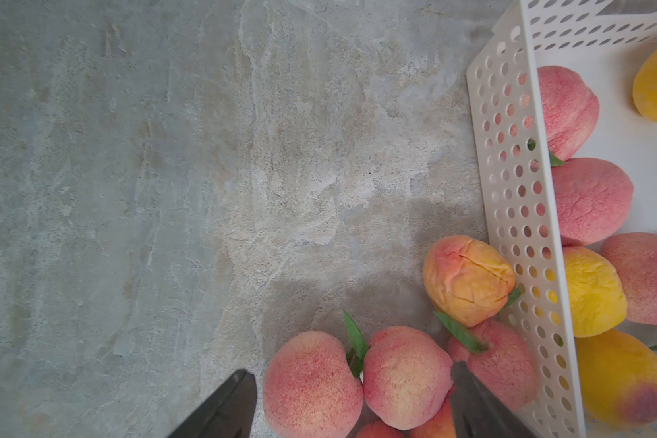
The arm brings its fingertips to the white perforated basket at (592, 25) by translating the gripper 201 mm to the right, 128 mm up and 213 mm forward.
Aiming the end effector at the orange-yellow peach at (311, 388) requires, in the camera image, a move down.
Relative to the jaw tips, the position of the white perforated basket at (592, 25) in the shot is higher.
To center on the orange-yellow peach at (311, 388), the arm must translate left.
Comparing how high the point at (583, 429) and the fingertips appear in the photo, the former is lower.
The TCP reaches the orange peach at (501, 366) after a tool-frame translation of 107 mm to the right, 88 mm down and 69 mm forward.
